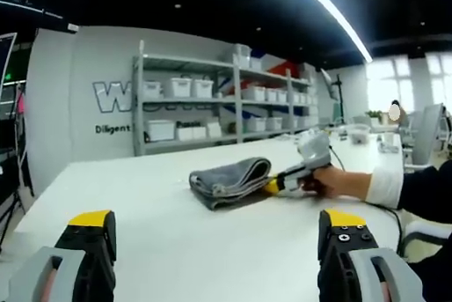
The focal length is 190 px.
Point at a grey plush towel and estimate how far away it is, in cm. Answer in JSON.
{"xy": [222, 186], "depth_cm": 40.0}
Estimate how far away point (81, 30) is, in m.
1.97
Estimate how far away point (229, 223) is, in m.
0.32
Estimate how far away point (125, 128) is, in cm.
249.5
